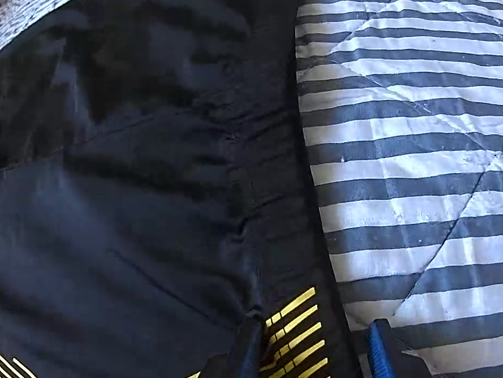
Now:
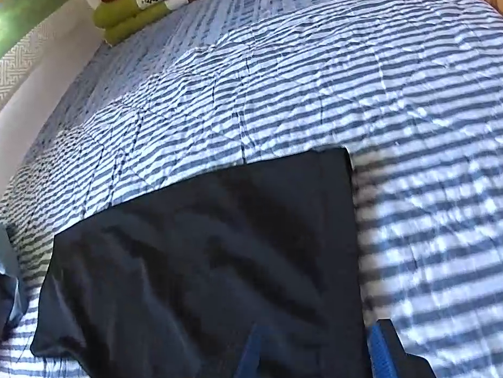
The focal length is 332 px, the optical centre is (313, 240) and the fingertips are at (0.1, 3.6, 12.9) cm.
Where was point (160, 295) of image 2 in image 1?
[70, 60]
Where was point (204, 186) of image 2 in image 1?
out of view
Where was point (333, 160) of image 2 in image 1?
out of view
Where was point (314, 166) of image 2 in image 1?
out of view
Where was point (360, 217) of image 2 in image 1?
out of view
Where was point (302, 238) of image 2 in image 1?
out of view
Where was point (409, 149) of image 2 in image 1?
out of view
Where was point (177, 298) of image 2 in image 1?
[87, 56]
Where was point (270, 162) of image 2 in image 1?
out of view
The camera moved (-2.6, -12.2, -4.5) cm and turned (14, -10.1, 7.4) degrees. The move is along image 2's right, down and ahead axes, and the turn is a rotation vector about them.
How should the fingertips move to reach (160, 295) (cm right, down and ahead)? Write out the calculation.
Match in image 1: (70, 60)
Lens distortion: too large to triangulate
Depth ≈ 29.2 cm
Right of the camera ≈ -14.6 cm
Down from the camera ≈ 5.3 cm
From the fingertips = (right, down, depth) - fingertips = (-14.6, 5.3, 29.2) - (0.1, 3.6, 12.9) = (-14.7, 1.7, 16.3) cm
If I closed now, would that point be between the fingertips? no
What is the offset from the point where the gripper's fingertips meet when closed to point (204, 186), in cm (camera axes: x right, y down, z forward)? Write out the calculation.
Match in image 1: out of view, so can't triangulate
Depth ≈ 34.0 cm
Right of the camera ≈ -11.7 cm
Down from the camera ≈ -5.8 cm
From the fingertips = (right, down, depth) - fingertips = (-11.7, -5.8, 34.0) - (0.1, 3.6, 12.9) = (-11.8, -9.4, 21.1) cm
If I closed now, would that point be between the fingertips? no
